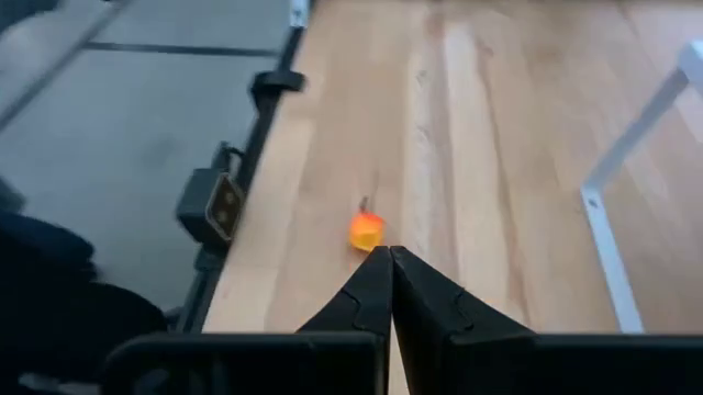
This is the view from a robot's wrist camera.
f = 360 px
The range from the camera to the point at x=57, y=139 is 153 centimetres.
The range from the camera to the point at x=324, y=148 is 35 centimetres.
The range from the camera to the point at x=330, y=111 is 38 centimetres.
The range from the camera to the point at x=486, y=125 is 36 centimetres.
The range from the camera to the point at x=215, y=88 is 170 centimetres.
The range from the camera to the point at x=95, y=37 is 201 centimetres.
